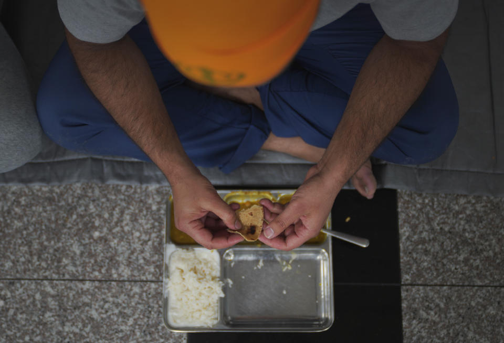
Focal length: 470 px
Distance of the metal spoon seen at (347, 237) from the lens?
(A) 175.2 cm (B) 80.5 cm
(B)
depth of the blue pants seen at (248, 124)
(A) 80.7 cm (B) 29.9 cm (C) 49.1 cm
(A)
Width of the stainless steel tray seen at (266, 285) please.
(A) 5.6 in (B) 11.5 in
(B)
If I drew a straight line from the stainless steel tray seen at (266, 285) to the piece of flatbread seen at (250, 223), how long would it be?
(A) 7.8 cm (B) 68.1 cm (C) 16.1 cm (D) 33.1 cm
(C)
